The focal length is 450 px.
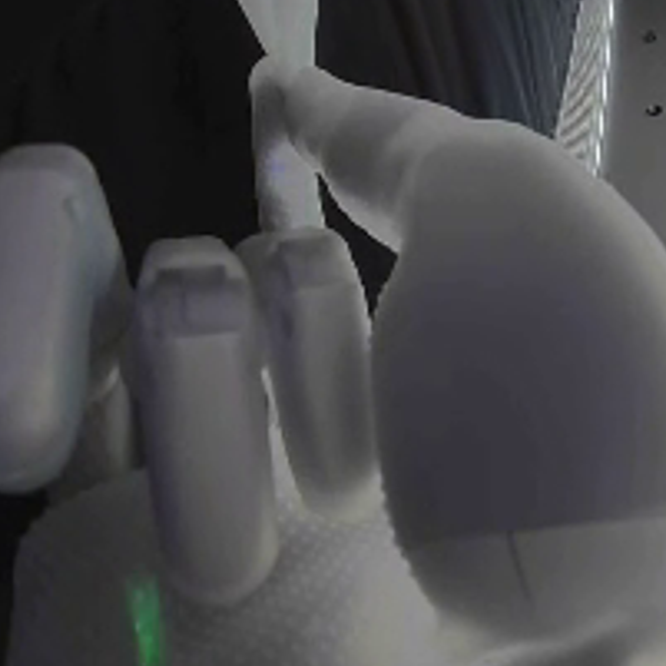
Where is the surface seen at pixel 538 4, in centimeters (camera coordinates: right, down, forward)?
(80.9, -101.4, 144.0)

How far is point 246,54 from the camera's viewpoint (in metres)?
0.532

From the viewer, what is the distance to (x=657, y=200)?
4.957 feet

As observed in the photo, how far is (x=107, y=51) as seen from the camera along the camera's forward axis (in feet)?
1.325

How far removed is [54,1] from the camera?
35.0 cm

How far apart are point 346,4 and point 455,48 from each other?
420 millimetres

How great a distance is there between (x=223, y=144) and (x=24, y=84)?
24.7 cm

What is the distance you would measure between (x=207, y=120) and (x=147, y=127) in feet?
0.266

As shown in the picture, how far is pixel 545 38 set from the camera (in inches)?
60.44

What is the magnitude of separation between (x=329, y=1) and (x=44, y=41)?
1.403ft

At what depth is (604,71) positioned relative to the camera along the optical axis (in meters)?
1.864

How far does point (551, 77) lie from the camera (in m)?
1.645

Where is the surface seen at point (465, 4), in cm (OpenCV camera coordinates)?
(32.7, -64.8, 95.6)

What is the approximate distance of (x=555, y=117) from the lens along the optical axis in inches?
67.42

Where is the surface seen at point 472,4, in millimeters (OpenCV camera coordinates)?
(353, -665, 978)

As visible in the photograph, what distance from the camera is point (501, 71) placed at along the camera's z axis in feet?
3.875
